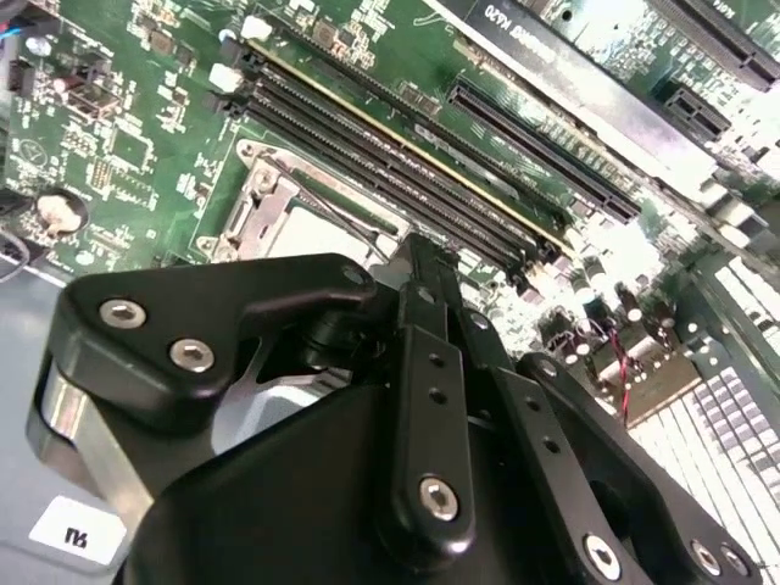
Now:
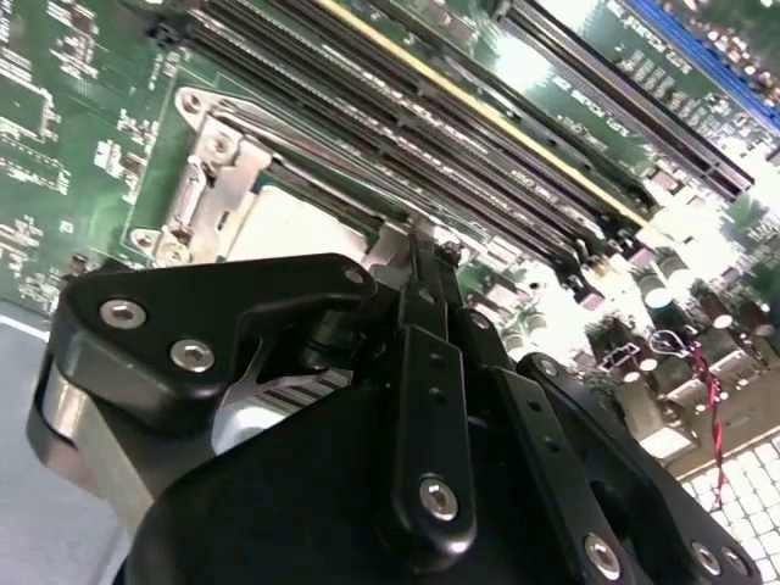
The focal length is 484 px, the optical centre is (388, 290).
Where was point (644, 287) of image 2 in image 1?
[576, 287]
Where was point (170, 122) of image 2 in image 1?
[231, 162]
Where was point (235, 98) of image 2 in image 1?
[277, 147]
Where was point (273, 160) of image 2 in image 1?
[301, 190]
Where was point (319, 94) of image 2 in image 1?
[334, 145]
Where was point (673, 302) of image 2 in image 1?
[600, 300]
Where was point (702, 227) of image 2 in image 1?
[615, 242]
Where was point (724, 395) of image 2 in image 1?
[644, 375]
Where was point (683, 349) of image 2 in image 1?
[603, 335]
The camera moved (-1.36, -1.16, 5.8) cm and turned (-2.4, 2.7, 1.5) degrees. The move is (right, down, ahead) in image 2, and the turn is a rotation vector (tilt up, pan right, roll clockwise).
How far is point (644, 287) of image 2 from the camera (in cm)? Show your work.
In image 1: (576, 287)
Lens distortion: small
Without the rotation = (576, 287) rotated by (2.4, -2.7, -1.5) degrees = (550, 262)
Shift in x = 550 - 644 = -94 px
Pixels from centre = 550 - 388 = 162 px
Depth = (focal length · move right - pixels from centre · move ahead) / shift = (484 · (-1.36) - 162 · 5.8) / (-94) = (-658.24 - 939.6) / (-94) = -1597.84 / (-94) = 17.0 cm
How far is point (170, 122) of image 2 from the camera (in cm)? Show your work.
In image 1: (231, 162)
Lens distortion: small
Without the rotation = (231, 162) rotated by (2.4, -2.7, -1.5) degrees = (200, 142)
Shift in x = 200 - 170 = 30 px
Pixels from centre = 200 - 388 = -188 px
Depth = (focal length · move right - pixels from centre · move ahead) / shift = (484 · (-1.36) - (-188) · 5.8) / 30 = (-658.24 - (-1090.4)) / 30 = 432.16 / 30 = 14.4 cm
